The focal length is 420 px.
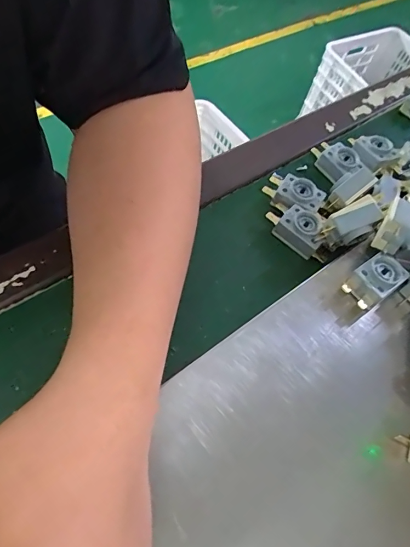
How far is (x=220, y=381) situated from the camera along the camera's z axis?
24.7 centimetres

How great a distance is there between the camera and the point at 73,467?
0.157 meters

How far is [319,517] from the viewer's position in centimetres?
21.1

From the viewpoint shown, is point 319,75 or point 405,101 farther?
point 319,75

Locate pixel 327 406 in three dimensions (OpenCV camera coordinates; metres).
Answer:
(0.072, 0.079, 0.247)

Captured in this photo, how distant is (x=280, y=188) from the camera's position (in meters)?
0.346

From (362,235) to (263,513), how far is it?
19.4cm

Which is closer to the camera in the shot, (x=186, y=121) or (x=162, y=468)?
(x=162, y=468)

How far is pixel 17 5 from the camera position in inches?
8.93

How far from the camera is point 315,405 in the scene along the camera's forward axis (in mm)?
246

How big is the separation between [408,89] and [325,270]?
1.001 ft

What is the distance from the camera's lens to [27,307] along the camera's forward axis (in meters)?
0.272

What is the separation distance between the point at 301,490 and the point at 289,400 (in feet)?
0.157

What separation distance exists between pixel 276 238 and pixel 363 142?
148 mm

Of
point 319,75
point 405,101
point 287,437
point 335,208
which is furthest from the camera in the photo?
point 319,75

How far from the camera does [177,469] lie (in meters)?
0.217

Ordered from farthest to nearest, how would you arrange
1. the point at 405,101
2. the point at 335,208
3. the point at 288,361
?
the point at 405,101 > the point at 335,208 > the point at 288,361

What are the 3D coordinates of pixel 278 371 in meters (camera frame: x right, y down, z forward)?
(0.045, 0.060, 0.255)

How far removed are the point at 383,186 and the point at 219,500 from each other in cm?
27.1

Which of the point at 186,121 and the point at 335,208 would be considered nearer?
the point at 186,121

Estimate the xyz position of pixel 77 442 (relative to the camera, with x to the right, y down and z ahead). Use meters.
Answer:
(-0.049, 0.065, 0.163)

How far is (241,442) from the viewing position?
0.230 m

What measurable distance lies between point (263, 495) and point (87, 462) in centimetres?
10.3
